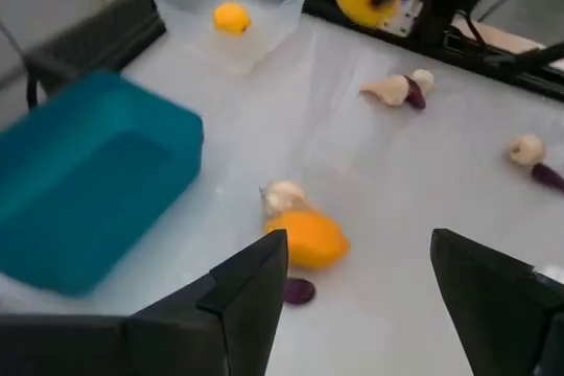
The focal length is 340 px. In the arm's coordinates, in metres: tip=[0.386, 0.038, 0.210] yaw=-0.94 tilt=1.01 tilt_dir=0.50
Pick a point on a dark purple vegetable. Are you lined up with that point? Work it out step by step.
Dark purple vegetable: at (542, 172)
Spot straight below the gripper: (289, 367)
Offset right in the image ≈ 0.304 m
Offset up in the image ≈ 0.228 m
Image right, in the arm's axes = (cos(yaw), sin(yaw)) = (cos(-0.94), sin(-0.94)) = (0.590, -0.808)
Image up, in the arm's axes = (-sin(yaw), cos(yaw)) = (0.808, 0.590)
Move = offset right × image right + offset up × image up = 0.304 × (0.590, -0.808) + 0.228 × (0.808, 0.590) = (0.364, -0.111) m
Goal = tip + move = (0.386, 0.038) + (0.364, -0.111) = (0.750, -0.073) m
Length of the move = √(0.364² + (-0.111)²) = 0.381 m
Lined up (within 0.02 m)? 0.381 ≥ 0.02, so no
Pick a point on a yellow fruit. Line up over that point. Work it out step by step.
Yellow fruit: at (318, 240)
Spot straight below the gripper: (289, 367)
Offset right in the image ≈ 0.013 m
Offset up in the image ≈ 0.093 m
Image right, in the arm's axes = (cos(yaw), sin(yaw)) = (cos(-0.94), sin(-0.94)) = (0.590, -0.808)
Image up, in the arm's axes = (-sin(yaw), cos(yaw)) = (0.808, 0.590)
Move = offset right × image right + offset up × image up = 0.013 × (0.590, -0.808) + 0.093 × (0.808, 0.590) = (0.083, 0.044) m
Goal = tip + move = (0.386, 0.038) + (0.083, 0.044) = (0.469, 0.082) m
Length of the move = √(0.083² + 0.044²) = 0.094 m
Lined up before moving (within 0.02 m)? 0.094 ≥ 0.02, so no
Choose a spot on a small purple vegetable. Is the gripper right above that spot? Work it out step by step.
Small purple vegetable: at (415, 98)
Spot straight below the gripper: (289, 367)
Offset right in the image ≈ 0.149 m
Offset up in the image ≈ 0.338 m
Image right, in the arm's axes = (cos(yaw), sin(yaw)) = (cos(-0.94), sin(-0.94)) = (0.590, -0.808)
Image up, in the arm's axes = (-sin(yaw), cos(yaw)) = (0.808, 0.590)
Move = offset right × image right + offset up × image up = 0.149 × (0.590, -0.808) + 0.338 × (0.808, 0.590) = (0.361, 0.079) m
Goal = tip + move = (0.386, 0.038) + (0.361, 0.079) = (0.747, 0.117) m
Length of the move = √(0.361² + 0.079²) = 0.370 m
Lined up (within 0.02 m)? 0.370 ≥ 0.02, so no
